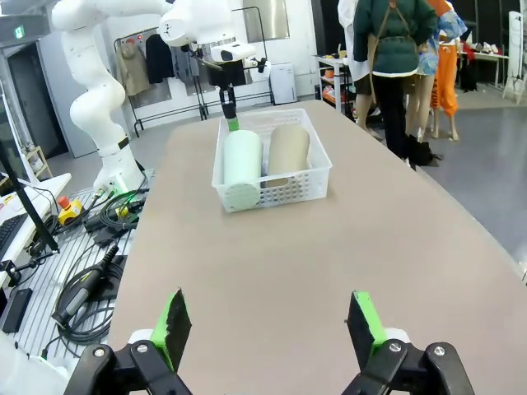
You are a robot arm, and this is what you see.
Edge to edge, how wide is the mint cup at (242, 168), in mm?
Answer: My estimate is 70 mm.
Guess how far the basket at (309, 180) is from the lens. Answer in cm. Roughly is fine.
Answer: Looks like 52 cm.
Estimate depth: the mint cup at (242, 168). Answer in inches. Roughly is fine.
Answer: I'd estimate 21 in.
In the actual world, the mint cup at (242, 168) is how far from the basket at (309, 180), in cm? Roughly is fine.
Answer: It comes to 12 cm.
